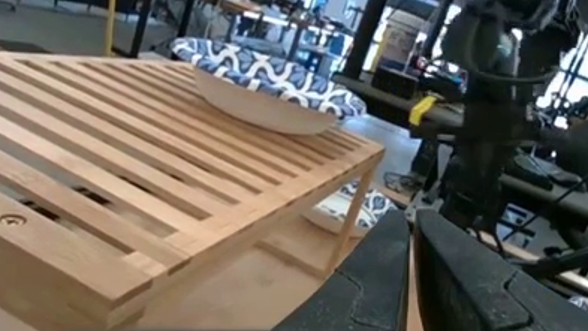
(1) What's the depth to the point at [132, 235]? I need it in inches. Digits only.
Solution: 8.4
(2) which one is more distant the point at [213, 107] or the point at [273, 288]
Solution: point at [273, 288]
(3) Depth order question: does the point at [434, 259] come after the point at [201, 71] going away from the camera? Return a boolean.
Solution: False
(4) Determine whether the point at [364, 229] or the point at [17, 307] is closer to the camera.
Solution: point at [17, 307]
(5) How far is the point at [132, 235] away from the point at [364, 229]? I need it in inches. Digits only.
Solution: 18.9
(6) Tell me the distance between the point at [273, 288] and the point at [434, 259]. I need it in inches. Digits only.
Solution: 17.9
